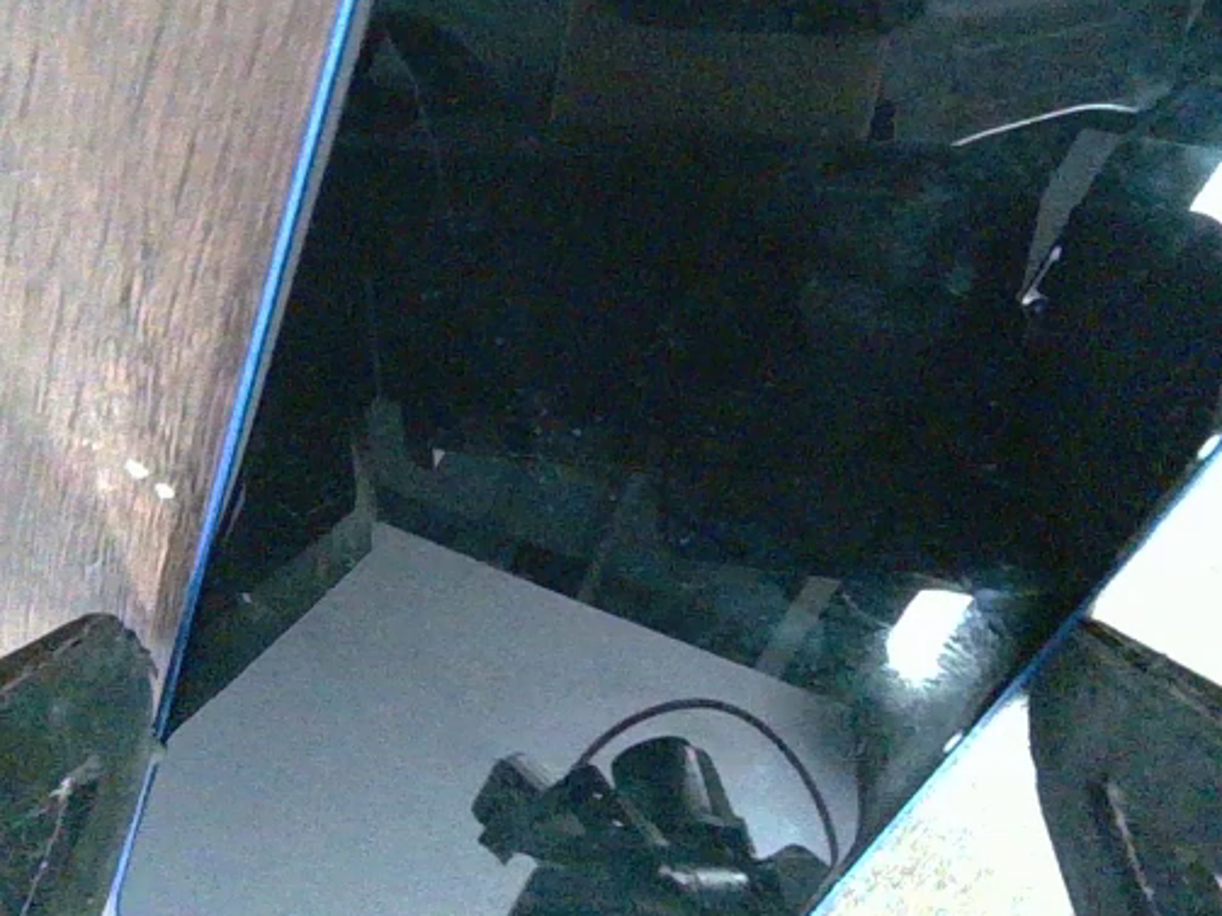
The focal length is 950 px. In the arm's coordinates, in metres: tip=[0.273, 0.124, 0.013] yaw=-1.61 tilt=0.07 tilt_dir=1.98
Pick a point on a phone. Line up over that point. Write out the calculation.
Phone: pixel (778, 239)
Going straight down, the gripper lands at: (594, 679)
Error right in the image ≈ 0.013 m
Error up in the image ≈ 0.047 m
Image right, in the arm's axes = (cos(yaw), sin(yaw)) = (cos(-1.61), sin(-1.61)) = (-0.039, -0.999)
Image up, in the arm's axes = (-sin(yaw), cos(yaw)) = (0.999, -0.039)
Move = error right · image right + error up · image up = 0.013 · (-0.039, -0.999) + 0.047 · (0.999, -0.039) = (0.046, -0.015) m
Target = tip + move = (0.273, 0.124) + (0.046, -0.015) = (0.319, 0.109) m
Length of the move = √(0.046² + (-0.015)²) = 0.048 m
Lined up before the move (within 0.02 m)? 0.048 ≥ 0.02, so no
